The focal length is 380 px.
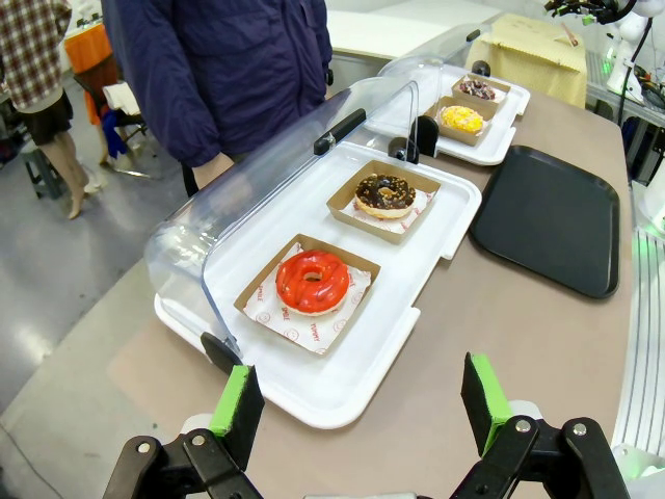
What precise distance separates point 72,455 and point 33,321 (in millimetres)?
857

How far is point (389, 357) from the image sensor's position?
1.301ft

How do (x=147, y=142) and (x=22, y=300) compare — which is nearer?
(x=22, y=300)

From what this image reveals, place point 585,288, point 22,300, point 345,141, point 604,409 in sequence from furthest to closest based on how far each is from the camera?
point 22,300
point 345,141
point 585,288
point 604,409

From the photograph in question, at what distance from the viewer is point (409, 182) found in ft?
2.016

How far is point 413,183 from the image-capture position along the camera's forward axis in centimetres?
61.3

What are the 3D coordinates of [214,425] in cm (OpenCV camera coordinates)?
(-3.5, 5.0, 10.0)

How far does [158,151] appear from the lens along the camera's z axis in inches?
97.31

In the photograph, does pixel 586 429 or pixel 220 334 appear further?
pixel 220 334

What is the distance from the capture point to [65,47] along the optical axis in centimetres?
180.7

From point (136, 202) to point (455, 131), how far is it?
6.604 ft

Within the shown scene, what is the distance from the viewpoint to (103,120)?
6.742ft

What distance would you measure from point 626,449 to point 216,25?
94.1 cm

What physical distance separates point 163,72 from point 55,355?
4.780ft

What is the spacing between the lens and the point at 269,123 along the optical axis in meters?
0.713

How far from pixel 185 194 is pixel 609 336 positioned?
7.071ft

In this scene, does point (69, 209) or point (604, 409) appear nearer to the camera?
point (604, 409)

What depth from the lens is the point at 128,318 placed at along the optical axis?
1.451 m

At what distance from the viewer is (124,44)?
0.480 meters

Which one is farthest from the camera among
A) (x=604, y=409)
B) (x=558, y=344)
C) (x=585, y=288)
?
(x=585, y=288)

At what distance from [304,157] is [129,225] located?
76.66 inches

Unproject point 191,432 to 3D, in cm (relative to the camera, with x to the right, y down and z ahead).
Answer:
(-4.0, 5.1, 9.4)

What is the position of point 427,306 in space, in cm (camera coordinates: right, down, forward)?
(12.3, 6.6, 47.3)
